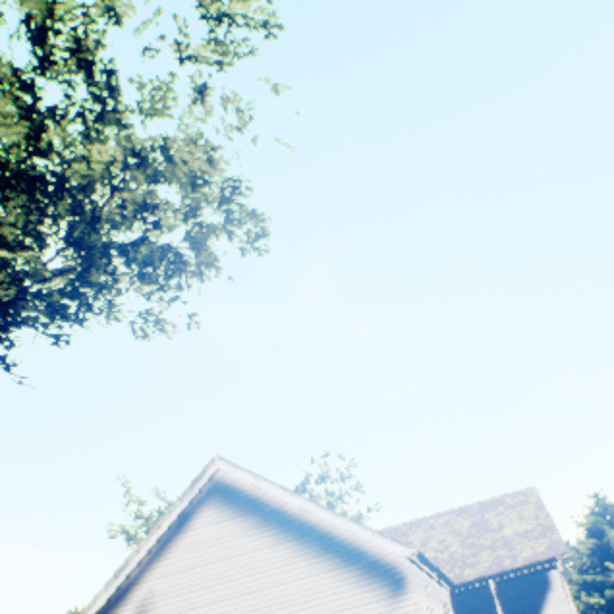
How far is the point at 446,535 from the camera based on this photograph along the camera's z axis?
2893 cm

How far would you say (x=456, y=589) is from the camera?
24944 millimetres

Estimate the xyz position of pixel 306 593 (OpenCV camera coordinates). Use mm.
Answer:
(19, 8346, 17397)

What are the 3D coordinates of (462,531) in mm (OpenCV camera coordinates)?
(7690, 11214, 28731)

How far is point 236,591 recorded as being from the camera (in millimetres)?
18118

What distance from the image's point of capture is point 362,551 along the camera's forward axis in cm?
1747

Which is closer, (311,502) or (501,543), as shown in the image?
(311,502)

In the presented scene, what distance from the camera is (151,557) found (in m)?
19.6

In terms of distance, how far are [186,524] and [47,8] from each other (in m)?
13.9

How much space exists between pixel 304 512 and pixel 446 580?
759 centimetres

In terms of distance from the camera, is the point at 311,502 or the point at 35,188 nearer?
the point at 35,188

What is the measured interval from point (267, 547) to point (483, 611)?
1377 centimetres

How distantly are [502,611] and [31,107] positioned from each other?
1009 inches

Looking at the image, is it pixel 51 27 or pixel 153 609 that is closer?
pixel 51 27

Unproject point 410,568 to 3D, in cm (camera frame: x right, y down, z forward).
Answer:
(299, 761, 1692)

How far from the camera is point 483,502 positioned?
101ft

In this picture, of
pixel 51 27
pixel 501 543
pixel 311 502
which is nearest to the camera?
pixel 51 27

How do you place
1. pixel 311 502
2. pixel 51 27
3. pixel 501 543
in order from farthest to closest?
pixel 501 543
pixel 311 502
pixel 51 27

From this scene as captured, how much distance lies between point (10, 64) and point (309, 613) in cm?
1520

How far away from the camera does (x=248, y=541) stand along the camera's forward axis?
18.8 m

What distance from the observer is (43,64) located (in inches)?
623

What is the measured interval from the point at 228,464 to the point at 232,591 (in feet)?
12.4

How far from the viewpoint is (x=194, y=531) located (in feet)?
64.1
